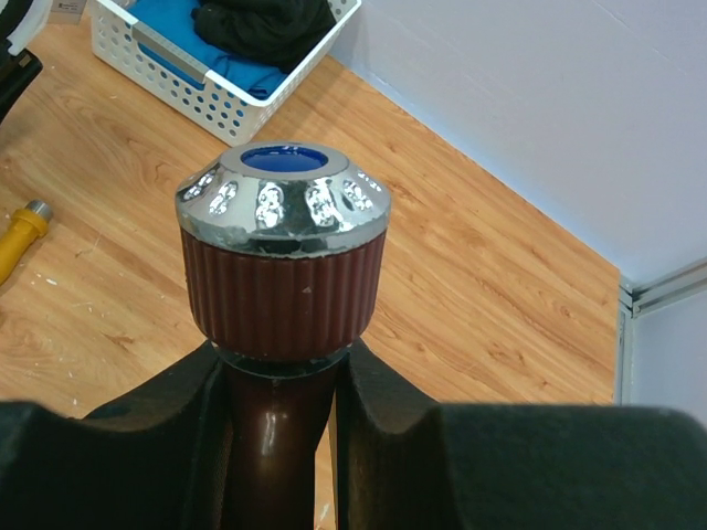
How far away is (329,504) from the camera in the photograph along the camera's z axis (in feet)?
1.287

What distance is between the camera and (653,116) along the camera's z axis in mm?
611

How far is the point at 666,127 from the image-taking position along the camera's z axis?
2.014ft

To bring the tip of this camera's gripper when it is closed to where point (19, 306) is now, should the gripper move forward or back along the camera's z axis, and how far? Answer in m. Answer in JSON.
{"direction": "forward", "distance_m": 0.196}

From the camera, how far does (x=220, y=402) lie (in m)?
0.090

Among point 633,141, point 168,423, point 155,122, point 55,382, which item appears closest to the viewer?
point 168,423

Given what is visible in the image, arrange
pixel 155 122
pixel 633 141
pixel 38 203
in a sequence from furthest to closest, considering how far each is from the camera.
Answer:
pixel 633 141 > pixel 155 122 > pixel 38 203

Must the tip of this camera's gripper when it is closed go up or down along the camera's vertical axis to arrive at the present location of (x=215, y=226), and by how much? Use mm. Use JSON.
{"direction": "up", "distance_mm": 25}

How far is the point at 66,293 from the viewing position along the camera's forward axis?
365mm

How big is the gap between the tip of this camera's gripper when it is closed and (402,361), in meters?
0.359

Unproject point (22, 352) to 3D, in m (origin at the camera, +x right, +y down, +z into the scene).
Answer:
(-0.247, 0.066, 0.331)

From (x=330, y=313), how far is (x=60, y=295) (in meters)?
0.364

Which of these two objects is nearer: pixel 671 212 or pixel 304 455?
pixel 304 455

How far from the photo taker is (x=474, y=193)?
0.683m

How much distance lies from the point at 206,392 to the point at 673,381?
0.735 meters

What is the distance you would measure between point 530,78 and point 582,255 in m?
0.272

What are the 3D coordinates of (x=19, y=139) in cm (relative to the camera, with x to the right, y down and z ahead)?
(-30.5, -11.5, 40.4)

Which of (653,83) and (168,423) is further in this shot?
(653,83)

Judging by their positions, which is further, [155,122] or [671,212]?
[671,212]

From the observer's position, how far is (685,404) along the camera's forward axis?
62.3cm

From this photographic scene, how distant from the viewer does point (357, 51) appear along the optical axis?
680mm

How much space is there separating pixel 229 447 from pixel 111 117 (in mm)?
464

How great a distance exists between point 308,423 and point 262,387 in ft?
0.043

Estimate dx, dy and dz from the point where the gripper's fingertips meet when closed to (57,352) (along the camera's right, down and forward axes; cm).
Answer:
(-20.6, 4.9, 19.5)

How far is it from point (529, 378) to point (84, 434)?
583 millimetres

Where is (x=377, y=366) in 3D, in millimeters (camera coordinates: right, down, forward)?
(5, 21, 102)

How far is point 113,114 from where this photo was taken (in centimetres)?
46.3
